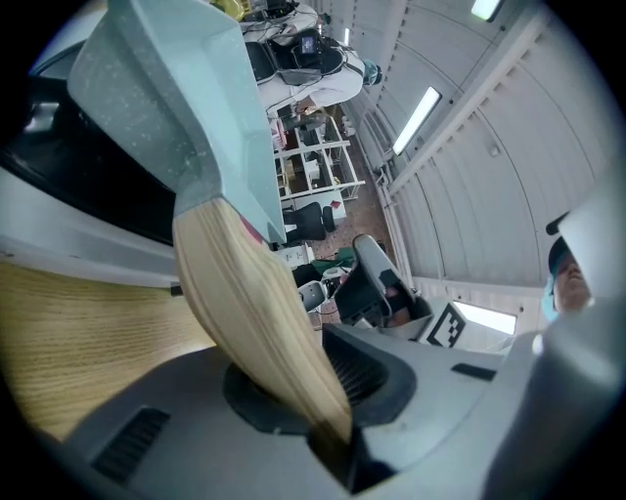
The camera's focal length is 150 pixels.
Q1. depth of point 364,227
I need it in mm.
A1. ~3106 mm

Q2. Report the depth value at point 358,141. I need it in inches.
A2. ~128.1 in

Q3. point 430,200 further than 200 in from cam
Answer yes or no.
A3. no

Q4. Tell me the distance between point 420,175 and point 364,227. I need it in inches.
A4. ~58.9 in

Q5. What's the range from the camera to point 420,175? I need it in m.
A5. ~2.096 m

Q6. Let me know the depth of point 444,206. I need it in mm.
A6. ~1781 mm

